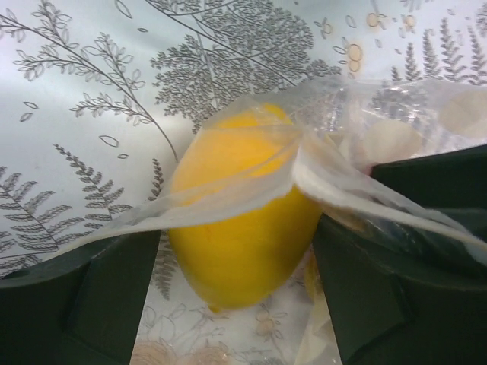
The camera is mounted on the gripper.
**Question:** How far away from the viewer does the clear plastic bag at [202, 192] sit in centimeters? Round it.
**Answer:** 12

